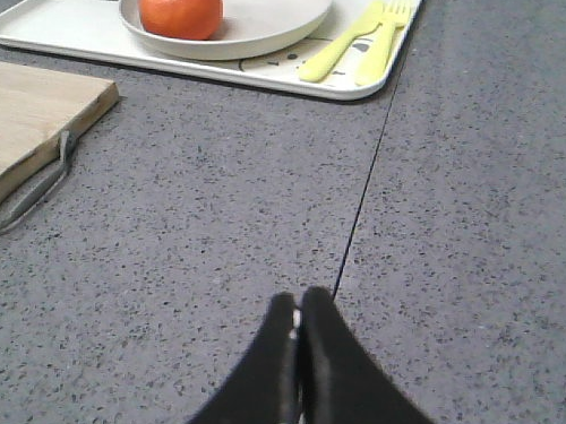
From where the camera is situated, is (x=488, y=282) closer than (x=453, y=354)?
No

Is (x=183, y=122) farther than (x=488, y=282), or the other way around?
(x=183, y=122)

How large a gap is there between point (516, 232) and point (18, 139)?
32.1cm

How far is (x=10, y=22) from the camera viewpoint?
1.777 feet

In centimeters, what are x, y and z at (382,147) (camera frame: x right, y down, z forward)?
(6.9, -4.5, 38.5)

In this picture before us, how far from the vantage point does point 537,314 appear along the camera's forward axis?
0.917 ft

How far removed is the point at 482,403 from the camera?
248 millimetres

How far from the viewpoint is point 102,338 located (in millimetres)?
280

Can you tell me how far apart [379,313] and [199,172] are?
157 mm

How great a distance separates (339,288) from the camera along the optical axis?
0.296 metres

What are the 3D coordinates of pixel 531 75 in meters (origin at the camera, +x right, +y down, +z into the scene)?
(0.204, -0.112, 0.451)

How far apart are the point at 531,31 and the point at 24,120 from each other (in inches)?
17.35

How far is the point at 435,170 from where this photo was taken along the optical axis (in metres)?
0.365

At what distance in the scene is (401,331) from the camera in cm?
27.5

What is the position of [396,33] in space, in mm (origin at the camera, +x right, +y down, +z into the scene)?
(104, -163, 500)

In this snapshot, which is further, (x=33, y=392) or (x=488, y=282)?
(x=488, y=282)

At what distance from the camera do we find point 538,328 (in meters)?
0.274

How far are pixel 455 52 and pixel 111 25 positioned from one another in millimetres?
326

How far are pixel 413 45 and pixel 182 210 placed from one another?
0.278m

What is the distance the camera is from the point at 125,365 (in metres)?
0.268

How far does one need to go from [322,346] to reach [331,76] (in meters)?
0.388

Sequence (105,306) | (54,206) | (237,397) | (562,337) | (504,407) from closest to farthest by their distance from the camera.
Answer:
(237,397)
(504,407)
(562,337)
(105,306)
(54,206)

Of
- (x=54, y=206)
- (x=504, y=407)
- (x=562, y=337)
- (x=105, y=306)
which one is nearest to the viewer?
(x=504, y=407)
